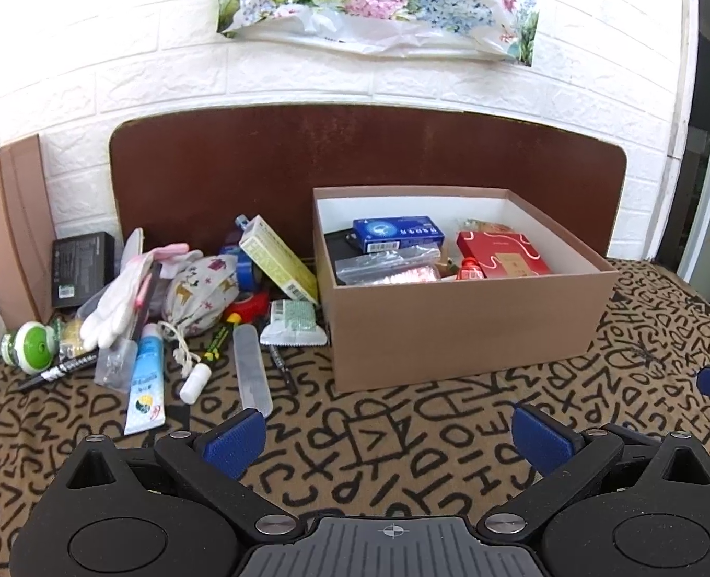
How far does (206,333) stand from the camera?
43.4 centimetres

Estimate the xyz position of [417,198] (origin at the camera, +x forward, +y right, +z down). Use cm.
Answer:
(55.0, 8.9, -13.1)

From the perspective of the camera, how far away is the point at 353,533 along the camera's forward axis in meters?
0.06

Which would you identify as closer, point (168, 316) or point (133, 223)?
point (168, 316)

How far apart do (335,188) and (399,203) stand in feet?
0.31

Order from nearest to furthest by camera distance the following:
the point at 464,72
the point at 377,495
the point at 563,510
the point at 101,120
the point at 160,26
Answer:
the point at 563,510, the point at 377,495, the point at 160,26, the point at 101,120, the point at 464,72

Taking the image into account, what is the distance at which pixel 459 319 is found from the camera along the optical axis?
0.34m

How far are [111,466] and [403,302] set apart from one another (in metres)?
0.27

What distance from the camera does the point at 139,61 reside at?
16.06 inches

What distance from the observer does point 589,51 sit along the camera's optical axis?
51.6cm

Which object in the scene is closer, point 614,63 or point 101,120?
point 101,120

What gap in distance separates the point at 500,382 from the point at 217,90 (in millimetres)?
508

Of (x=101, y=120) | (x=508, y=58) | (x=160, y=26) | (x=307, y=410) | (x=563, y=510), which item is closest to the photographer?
(x=563, y=510)

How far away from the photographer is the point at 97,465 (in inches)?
2.96

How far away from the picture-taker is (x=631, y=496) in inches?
2.10

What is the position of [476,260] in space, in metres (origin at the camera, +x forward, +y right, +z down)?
(0.438, 0.141, -0.034)

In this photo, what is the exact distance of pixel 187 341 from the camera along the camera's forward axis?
0.42m

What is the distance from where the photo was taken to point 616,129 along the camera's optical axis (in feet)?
1.97

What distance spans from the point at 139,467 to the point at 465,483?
0.861 ft

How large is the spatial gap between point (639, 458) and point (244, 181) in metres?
0.53

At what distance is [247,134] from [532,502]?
51.9cm

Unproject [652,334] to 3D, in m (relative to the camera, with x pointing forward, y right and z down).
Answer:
(0.446, 0.433, 0.060)

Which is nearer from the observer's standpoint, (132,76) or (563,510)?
(563,510)
